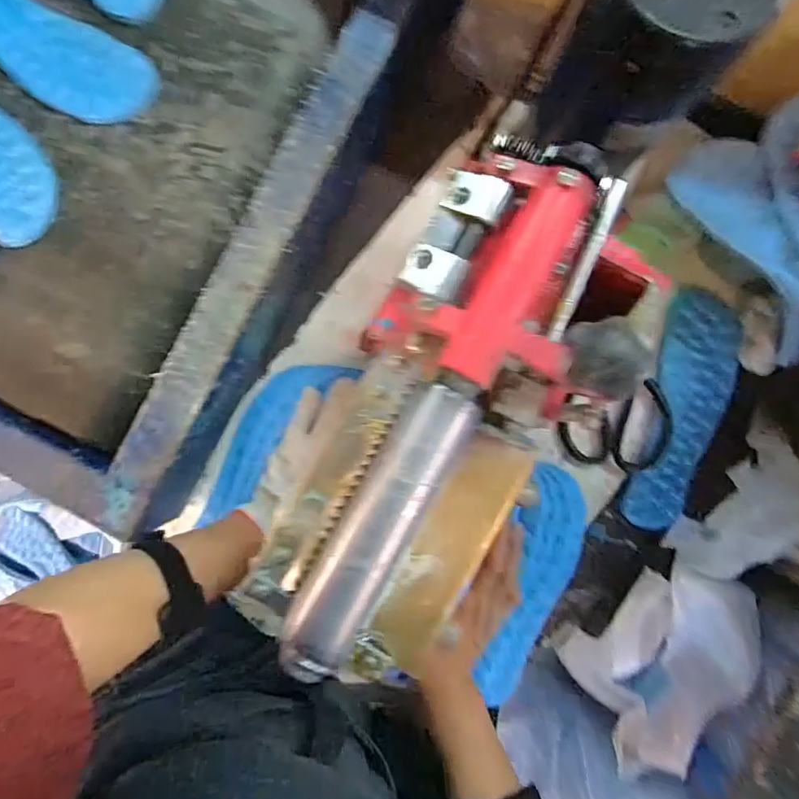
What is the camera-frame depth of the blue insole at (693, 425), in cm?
51.4
